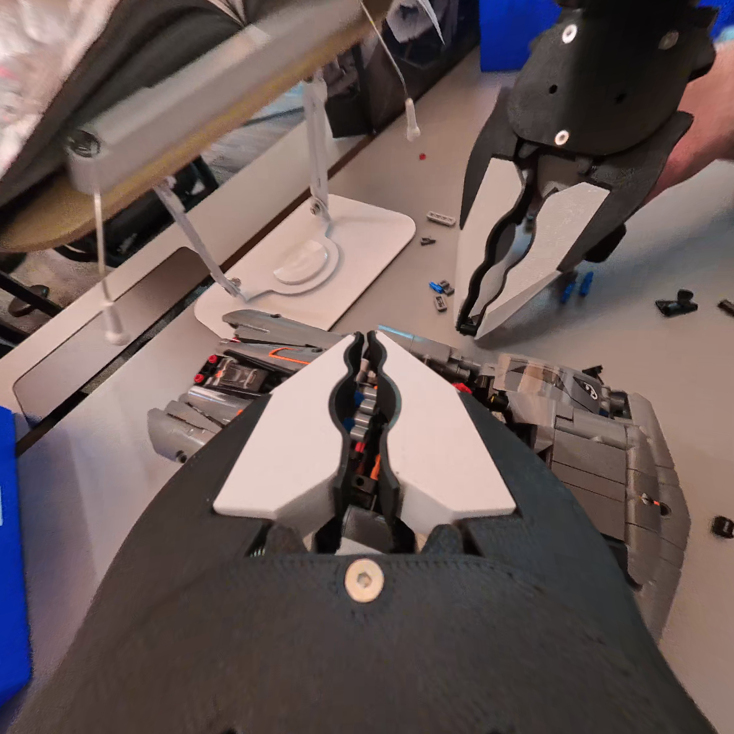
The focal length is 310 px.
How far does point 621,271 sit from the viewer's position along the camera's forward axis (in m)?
0.250

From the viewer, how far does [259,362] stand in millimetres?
197

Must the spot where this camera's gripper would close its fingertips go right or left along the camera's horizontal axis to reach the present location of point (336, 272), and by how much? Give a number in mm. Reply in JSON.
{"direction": "left", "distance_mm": 31}

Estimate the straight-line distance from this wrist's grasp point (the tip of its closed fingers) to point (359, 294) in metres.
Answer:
0.157

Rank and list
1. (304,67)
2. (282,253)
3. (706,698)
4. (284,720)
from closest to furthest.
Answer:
(284,720) < (706,698) < (304,67) < (282,253)

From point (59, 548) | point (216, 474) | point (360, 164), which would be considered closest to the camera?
point (216, 474)

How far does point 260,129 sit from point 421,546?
3.105 metres

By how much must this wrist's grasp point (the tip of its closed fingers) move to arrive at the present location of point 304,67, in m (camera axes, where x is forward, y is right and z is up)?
(0.049, -0.041, 0.179)

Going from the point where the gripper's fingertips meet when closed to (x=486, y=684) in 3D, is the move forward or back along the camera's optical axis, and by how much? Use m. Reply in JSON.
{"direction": "back", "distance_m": 0.112}

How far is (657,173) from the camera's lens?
0.454 ft

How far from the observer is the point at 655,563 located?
0.425ft

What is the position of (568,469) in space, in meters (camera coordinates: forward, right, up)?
(0.145, 0.095, -0.048)

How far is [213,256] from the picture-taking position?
39.2cm

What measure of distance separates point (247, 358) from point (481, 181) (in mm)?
181

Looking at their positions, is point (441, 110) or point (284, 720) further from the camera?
point (441, 110)

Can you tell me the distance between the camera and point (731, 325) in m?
0.209

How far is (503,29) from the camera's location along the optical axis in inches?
16.41

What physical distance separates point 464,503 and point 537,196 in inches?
8.40

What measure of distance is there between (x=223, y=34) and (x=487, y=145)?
0.498 feet

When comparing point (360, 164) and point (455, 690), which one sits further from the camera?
point (360, 164)

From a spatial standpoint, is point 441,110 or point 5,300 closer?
point 441,110

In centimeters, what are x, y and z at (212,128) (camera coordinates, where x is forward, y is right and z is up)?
(17.9, -9.0, 13.9)

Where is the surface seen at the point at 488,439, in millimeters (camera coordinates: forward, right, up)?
(79, 31, -19)

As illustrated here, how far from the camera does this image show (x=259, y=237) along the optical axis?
1.281ft

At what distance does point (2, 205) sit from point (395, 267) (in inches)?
10.19

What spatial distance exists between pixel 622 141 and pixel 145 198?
1256 millimetres

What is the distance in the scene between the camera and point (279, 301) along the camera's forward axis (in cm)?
31.8
